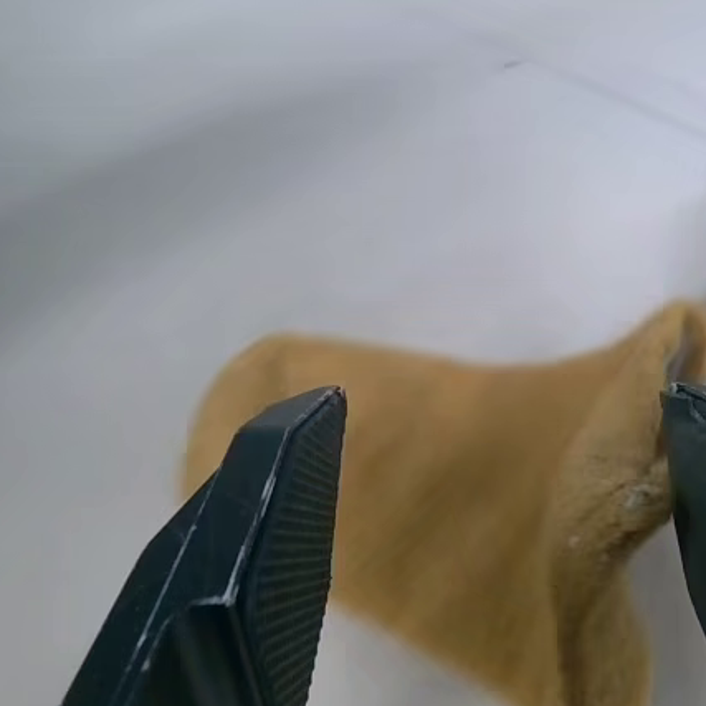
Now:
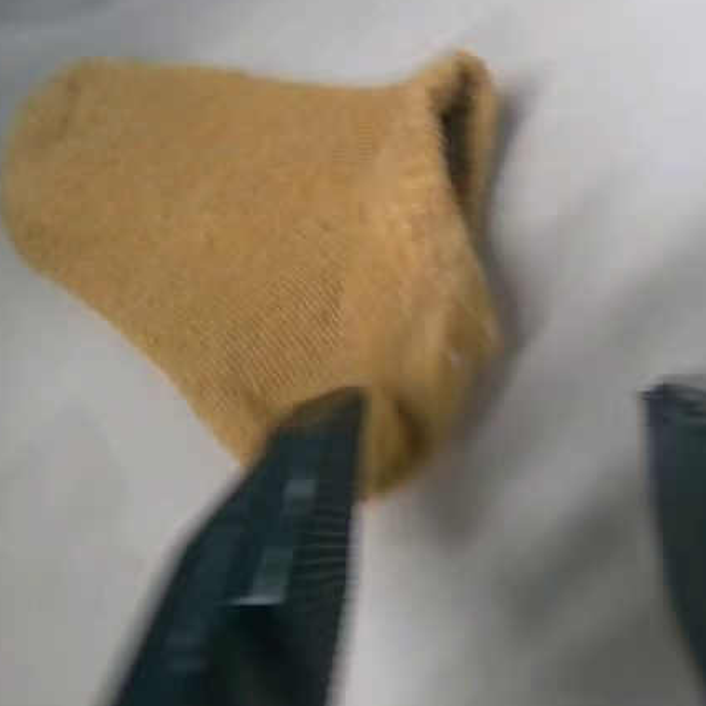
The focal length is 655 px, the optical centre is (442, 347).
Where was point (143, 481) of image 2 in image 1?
out of view
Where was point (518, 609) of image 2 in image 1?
out of view
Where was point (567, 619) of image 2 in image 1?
out of view
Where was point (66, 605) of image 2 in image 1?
out of view
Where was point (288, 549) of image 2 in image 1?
on the gripper
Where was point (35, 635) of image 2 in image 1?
out of view
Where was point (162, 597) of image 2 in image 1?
on the gripper
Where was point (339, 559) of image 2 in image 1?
on the gripper
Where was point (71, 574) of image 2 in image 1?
out of view
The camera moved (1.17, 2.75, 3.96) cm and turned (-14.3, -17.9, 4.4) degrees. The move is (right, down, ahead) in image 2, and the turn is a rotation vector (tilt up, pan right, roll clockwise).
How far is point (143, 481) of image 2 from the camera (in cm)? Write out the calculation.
Match in image 1: out of view, so can't triangulate
Estimated depth ≈ 14.4 cm
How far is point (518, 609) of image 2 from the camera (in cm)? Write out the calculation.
Match in image 1: out of view, so can't triangulate
Estimated depth ≈ 10.0 cm
